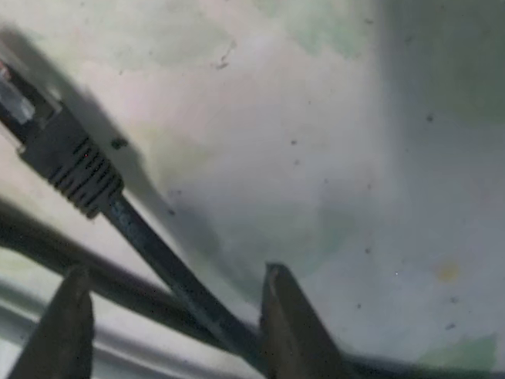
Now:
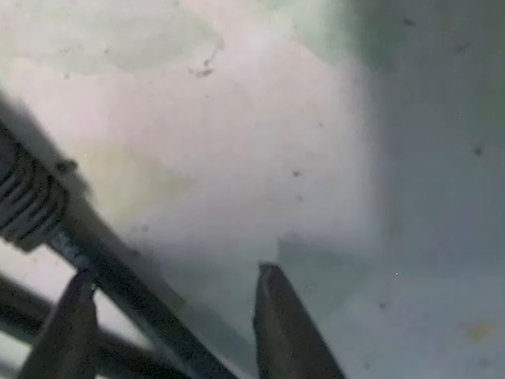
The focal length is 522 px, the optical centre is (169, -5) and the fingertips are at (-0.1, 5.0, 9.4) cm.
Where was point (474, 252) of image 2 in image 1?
[436, 202]
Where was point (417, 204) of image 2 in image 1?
[387, 163]
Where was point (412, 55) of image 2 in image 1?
[374, 46]
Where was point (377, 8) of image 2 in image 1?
[345, 12]
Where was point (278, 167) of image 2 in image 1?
[279, 137]
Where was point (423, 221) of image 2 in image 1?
[394, 178]
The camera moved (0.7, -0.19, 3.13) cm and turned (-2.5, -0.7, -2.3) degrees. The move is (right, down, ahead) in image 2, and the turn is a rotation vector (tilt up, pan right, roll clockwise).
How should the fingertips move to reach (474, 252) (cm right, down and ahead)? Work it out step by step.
Same point in image 1: (436, 202)
Lens distortion: small
With the camera's turn undone = (436, 202) rotated by (2.5, 0.7, 2.3) degrees = (432, 188)
Shift in y = 188 - 252 = -64 px
Pixels from centre = 188 - (-5) = 193 px
Depth = (focal length * move down - pixels from centre * move ahead) / shift = (522 * (-0.19) - 193 * 3.13) / (-64) = (-99.18 - 604.09) / (-64) = -703.27 / (-64) = 11.0 cm
Right of the camera ≈ 6.4 cm
Down from the camera ≈ 5.0 cm
From the fingertips = (right, down, depth) - fingertips = (6.4, 5.0, 11.0) - (-0.1, 5.0, 9.4) = (6.5, 0.0, 1.6) cm
Between the fingers? no
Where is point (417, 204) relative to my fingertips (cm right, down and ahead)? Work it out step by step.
Same point in image 1: (387, 163)
Lens distortion: small
With the camera's turn undone = (387, 163) rotated by (2.5, 0.7, 2.3) degrees = (385, 148)
Shift in y = 148 - 204 = -56 px
Pixels from centre = 148 - (-5) = 153 px
Depth = (focal length * move down - pixels from centre * move ahead) / shift = (522 * (-0.19) - 153 * 3.13) / (-56) = (-99.18 - 478.89) / (-56) = -578.07 / (-56) = 10.3 cm
Right of the camera ≈ 4.9 cm
Down from the camera ≈ 3.8 cm
From the fingertips = (right, down, depth) - fingertips = (4.9, 3.8, 10.3) - (-0.1, 5.0, 9.4) = (5.0, -1.2, 0.9) cm
Between the fingers? maybe
